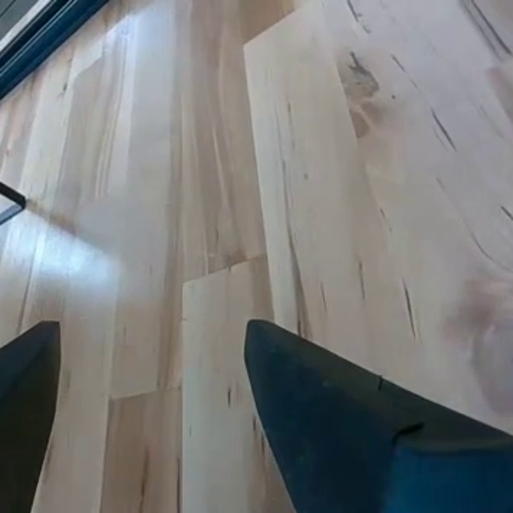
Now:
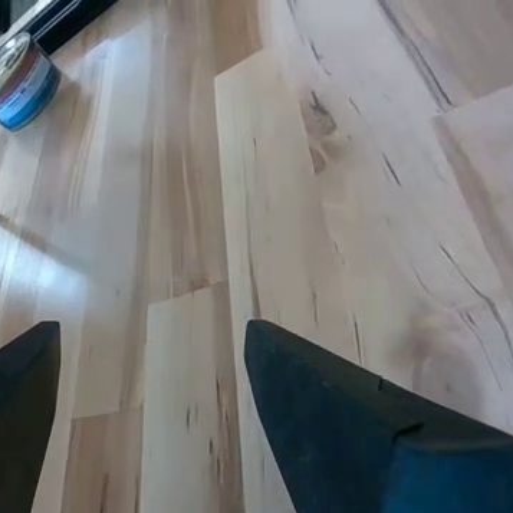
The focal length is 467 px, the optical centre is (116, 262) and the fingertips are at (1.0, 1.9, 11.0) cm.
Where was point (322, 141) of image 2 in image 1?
[363, 103]
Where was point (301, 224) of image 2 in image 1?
[343, 192]
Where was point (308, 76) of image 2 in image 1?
[345, 36]
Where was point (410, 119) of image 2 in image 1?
[462, 73]
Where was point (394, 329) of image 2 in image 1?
[450, 298]
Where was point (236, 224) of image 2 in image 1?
[273, 196]
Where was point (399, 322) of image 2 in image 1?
[455, 290]
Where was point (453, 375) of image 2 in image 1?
out of view
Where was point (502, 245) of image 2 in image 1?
out of view
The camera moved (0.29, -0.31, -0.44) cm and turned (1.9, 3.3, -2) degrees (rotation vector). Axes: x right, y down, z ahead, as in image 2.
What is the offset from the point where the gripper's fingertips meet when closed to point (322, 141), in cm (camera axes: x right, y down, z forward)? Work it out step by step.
In image 1: (363, 103)
Lens distortion: small, but there's too little parallax to triangulate reliably
Depth by eye ~ 20.6 cm
Right of the camera = (x - centre x) * depth / focal length = (322 - 116) * 20.6 / 467 = 9.1 cm
Down from the camera = (y - centre y) * depth / focal length = (141 - 262) * 20.6 / 467 = -5.3 cm
Offset = (right, down, depth) - fingertips = (9.1, -5.3, 20.6) - (1.0, 1.9, 11.0) = (8.1, -7.2, 9.6) cm
Would closing now pinch that exact spot? no
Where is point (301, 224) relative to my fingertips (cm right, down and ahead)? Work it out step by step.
In image 1: (343, 192)
Lens distortion: small
Without the rotation = (343, 192) rotated by (-1.9, -3.3, 2) degrees = (312, 217)
Shift in x = 312 - 301 = 11 px
Pixels from centre = 312 - 116 = 196 px
Depth = (focal length * move right - pixels from centre * move ahead) / shift = (467 * 0.29 - 196 * (-0.44)) / 11 = (135.43 - (-86.24)) / 11 = 221.67 / 11 = 20.2 cm
Right of the camera = (x - centre x) * depth / focal length = (301 - 116) * 20.2 / 467 = 8.0 cm
Down from the camera = (y - centre y) * depth / focal length = (224 - 262) * 20.2 / 467 = -1.6 cm
Offset = (right, down, depth) - fingertips = (8.0, -1.6, 20.2) - (1.0, 1.9, 11.0) = (7.0, -3.5, 9.2) cm
Would closing now pinch that exact spot? no
